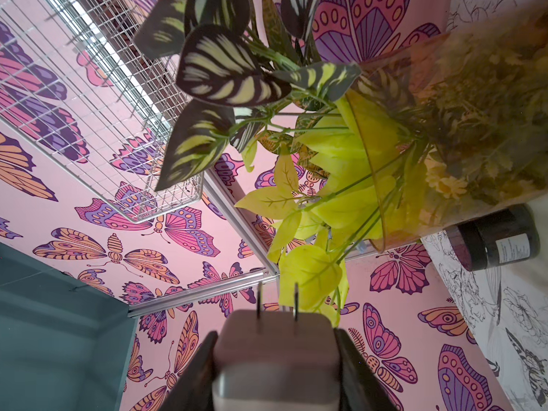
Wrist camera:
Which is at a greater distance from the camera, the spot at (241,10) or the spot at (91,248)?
spot at (91,248)
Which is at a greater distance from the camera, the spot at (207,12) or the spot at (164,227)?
spot at (164,227)
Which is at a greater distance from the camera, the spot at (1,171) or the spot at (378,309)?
spot at (378,309)
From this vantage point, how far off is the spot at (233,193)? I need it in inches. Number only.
21.0
